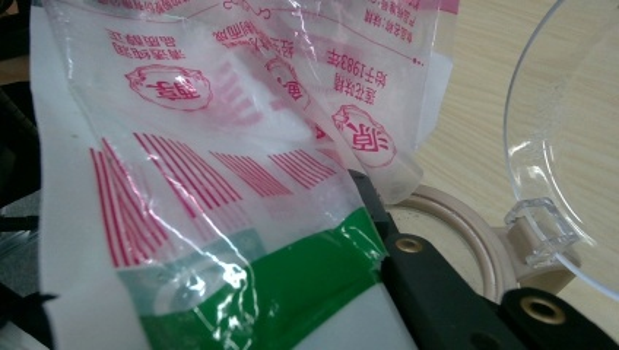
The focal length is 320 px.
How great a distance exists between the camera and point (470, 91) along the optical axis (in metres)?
0.290

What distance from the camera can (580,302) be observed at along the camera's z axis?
0.570 ft

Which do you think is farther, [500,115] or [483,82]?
[483,82]

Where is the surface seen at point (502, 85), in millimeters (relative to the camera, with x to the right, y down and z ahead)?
(176, -81, 287)

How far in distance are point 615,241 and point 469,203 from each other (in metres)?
0.080

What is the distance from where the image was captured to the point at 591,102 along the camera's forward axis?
254mm

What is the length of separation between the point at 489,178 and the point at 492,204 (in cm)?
2.3

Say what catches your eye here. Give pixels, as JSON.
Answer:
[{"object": "jar lid", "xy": [562, 131]}]

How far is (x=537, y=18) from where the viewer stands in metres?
0.336

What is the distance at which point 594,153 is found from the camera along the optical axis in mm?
226

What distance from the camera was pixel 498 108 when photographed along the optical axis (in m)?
0.270

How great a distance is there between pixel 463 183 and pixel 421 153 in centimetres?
4.1

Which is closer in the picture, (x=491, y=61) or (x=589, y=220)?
(x=589, y=220)

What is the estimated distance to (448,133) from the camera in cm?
26.6

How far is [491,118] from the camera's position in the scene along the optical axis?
265 millimetres

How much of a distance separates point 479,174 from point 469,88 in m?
0.101

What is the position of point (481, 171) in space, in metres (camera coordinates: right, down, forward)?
(0.129, -0.002, 0.237)

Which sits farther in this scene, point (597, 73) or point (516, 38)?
point (516, 38)
